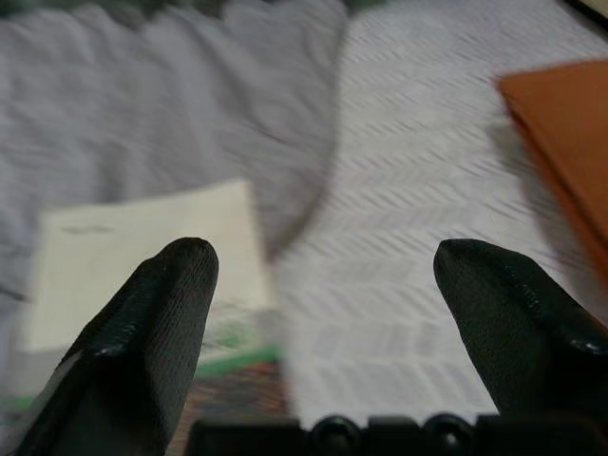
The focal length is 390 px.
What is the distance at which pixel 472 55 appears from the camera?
677 mm

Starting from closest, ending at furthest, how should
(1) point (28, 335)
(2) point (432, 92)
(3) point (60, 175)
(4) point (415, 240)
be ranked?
(1) point (28, 335) < (4) point (415, 240) < (3) point (60, 175) < (2) point (432, 92)

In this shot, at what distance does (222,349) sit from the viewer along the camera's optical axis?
1.069 feet

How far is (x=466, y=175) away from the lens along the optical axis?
0.473 m

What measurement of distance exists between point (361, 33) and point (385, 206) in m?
0.494

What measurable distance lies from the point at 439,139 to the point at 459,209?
0.450ft

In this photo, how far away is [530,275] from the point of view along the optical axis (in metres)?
0.074

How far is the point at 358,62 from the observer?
2.299 ft

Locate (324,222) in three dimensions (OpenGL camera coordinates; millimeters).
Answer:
(24, 3, -439)

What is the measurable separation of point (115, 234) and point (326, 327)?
0.231m

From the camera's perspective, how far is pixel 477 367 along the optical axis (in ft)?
0.278

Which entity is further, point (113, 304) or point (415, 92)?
point (415, 92)

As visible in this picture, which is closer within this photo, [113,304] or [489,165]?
[113,304]

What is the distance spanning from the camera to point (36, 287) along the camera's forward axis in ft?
1.100

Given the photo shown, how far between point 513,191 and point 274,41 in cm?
50.5

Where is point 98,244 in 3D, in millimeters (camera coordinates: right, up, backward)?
(-203, -19, -377)

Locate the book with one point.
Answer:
(142, 256)

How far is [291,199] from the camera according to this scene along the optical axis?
0.430 m
